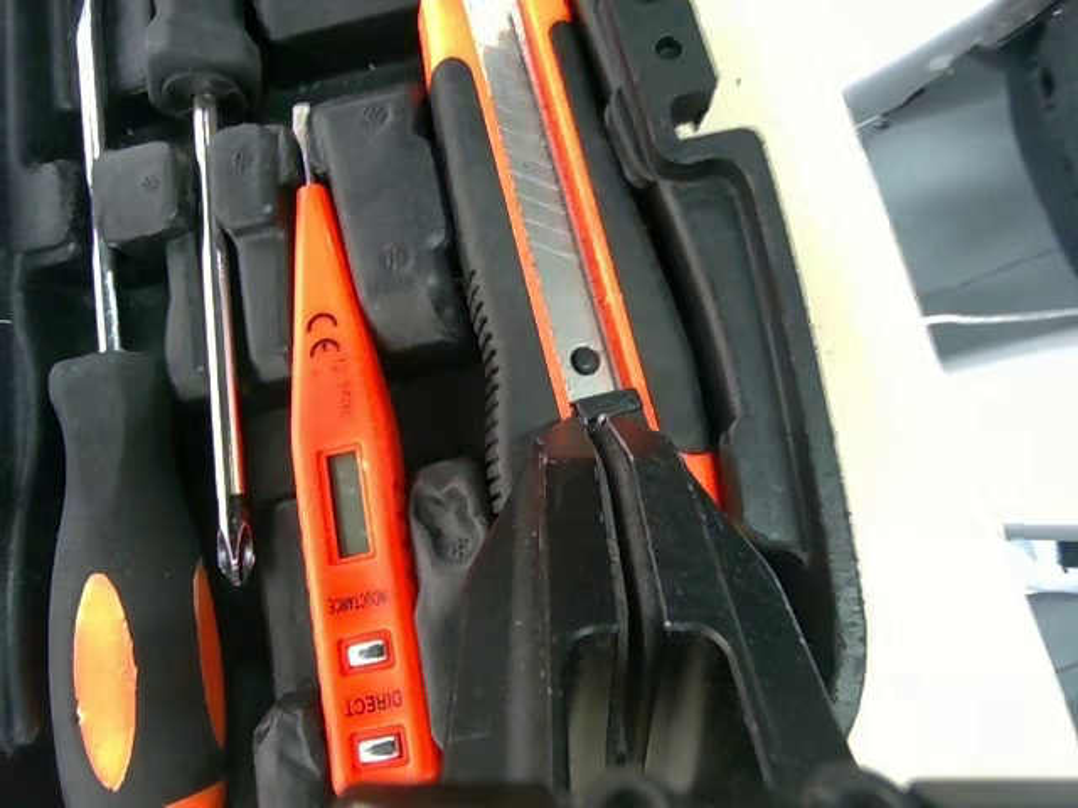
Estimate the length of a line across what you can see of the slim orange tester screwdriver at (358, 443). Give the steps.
Physical span ≈ 1.7 cm
Edges: (294, 451), (396, 439)
Apparent span = √((396 − 294)² + (451 − 439)²) = 103 px
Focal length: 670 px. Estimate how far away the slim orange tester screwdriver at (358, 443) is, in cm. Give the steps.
Depth = focal length × physical span ÷ apparent span = 670 × 1.7 ÷ 103 = 11.1 cm
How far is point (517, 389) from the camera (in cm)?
10.6
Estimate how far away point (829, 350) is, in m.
0.130
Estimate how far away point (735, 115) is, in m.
0.141
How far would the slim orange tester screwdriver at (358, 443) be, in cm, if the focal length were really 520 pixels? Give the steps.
Depth = focal length × physical span ÷ apparent span = 520 × 1.7 ÷ 103 = 8.6 cm
